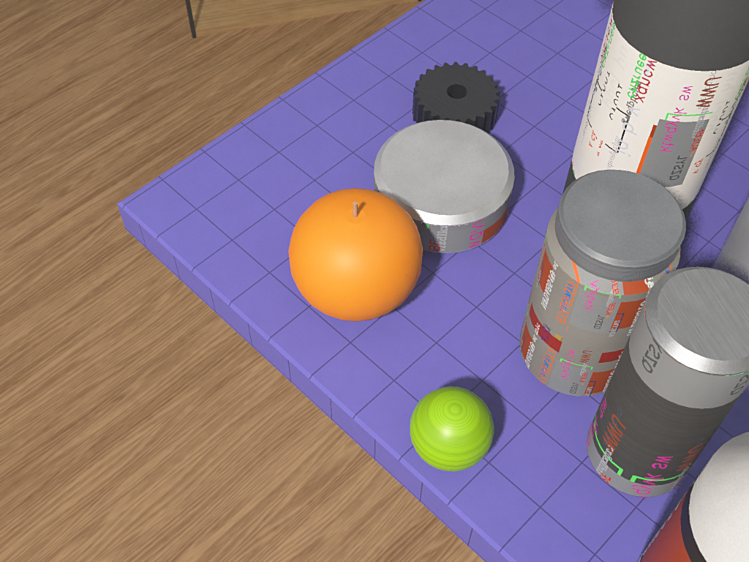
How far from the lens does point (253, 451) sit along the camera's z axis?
1517 mm

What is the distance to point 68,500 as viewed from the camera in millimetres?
1466

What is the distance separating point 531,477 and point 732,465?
14.9cm

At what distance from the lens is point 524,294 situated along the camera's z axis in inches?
21.66

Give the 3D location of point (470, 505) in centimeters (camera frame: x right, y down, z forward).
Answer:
(4.9, 11.4, 47.5)

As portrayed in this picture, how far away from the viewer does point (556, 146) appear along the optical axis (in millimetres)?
619

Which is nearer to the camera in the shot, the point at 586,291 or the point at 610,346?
the point at 586,291

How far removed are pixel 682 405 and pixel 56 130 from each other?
176.1 cm

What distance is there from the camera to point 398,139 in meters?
0.574

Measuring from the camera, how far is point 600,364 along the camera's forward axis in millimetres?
476

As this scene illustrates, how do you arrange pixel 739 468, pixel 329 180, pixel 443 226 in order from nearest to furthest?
pixel 739 468 < pixel 443 226 < pixel 329 180

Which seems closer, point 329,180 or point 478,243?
point 478,243

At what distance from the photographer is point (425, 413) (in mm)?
463

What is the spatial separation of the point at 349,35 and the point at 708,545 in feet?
6.175

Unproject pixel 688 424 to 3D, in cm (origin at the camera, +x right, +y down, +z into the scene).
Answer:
(13.7, 6.3, 40.7)

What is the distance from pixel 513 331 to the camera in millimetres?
535

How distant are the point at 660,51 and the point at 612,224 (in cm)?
8.9
